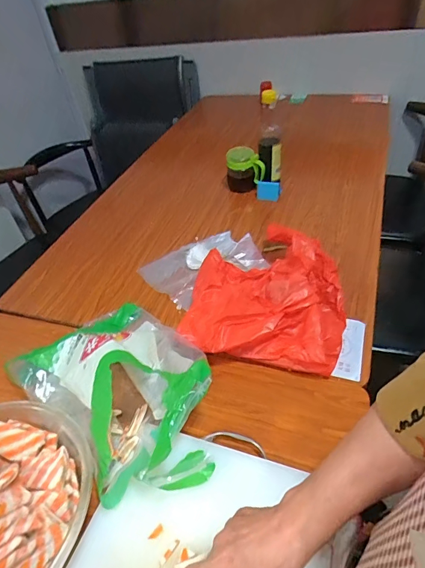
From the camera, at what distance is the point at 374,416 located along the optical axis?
35.4 cm

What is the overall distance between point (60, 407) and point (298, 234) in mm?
541

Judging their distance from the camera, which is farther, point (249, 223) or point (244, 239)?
point (249, 223)

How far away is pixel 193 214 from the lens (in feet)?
3.786

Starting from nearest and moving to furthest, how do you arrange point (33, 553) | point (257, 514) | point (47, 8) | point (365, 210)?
point (257, 514), point (33, 553), point (365, 210), point (47, 8)

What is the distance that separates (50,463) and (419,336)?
1059 mm

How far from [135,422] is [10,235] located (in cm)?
136.1

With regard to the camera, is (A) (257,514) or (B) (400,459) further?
(A) (257,514)

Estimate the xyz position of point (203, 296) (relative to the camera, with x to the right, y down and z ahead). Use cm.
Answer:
(-1.6, 2.4, 73.1)

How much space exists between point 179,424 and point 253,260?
0.448 meters

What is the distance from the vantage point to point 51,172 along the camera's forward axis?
6.195 feet

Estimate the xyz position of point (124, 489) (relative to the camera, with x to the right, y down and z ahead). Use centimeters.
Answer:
(-11.4, 26.8, 50.5)

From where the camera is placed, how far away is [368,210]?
3.348ft

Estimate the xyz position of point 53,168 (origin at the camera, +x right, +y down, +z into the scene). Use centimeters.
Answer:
(-77.3, -56.2, 188.6)

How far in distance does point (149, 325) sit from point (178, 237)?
1.511ft

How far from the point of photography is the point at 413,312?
117.8 cm

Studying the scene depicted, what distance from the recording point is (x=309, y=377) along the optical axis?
0.640 meters

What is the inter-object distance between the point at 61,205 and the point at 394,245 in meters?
1.576

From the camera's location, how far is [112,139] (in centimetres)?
204.6

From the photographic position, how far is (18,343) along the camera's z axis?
77.2 centimetres

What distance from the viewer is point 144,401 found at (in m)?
0.641

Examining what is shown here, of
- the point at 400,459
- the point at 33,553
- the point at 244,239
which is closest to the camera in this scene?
the point at 400,459

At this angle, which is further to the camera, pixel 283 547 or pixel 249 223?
pixel 249 223
